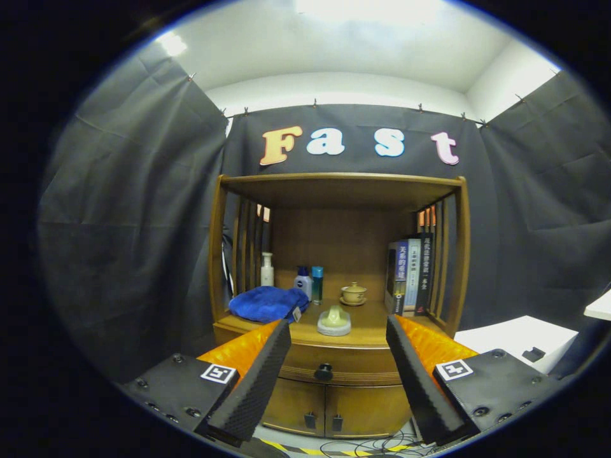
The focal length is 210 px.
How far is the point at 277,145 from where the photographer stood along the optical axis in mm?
1391

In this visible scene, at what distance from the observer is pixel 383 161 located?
47.52 inches

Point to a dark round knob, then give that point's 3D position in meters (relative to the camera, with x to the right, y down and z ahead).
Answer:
[324,371], at (0.024, 0.336, 0.333)

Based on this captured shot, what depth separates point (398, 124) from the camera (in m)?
1.25

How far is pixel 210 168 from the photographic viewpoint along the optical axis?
1.32 m

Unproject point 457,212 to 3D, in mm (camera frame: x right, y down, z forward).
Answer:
(332, -46, 372)

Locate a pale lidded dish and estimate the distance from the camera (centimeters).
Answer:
(354, 294), 63.4 centimeters

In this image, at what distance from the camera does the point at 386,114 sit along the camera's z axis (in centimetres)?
129.1

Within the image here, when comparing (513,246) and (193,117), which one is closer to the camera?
(513,246)

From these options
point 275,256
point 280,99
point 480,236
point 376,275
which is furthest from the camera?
point 280,99

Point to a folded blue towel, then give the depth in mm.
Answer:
[266,303], 505 mm

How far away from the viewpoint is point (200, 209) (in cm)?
120.6

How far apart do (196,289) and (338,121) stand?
1.60 m

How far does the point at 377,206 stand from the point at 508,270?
1128mm

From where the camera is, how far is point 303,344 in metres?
0.38

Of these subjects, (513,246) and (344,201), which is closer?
(344,201)

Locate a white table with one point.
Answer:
[518,340]

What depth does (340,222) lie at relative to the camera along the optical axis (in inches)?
30.75

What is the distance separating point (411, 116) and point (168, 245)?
6.285ft

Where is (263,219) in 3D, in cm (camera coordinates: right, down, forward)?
(-15.4, -3.9, 75.5)

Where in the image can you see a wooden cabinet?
(340, 395)

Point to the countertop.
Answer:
(365, 321)

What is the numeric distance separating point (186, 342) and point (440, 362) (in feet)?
4.36
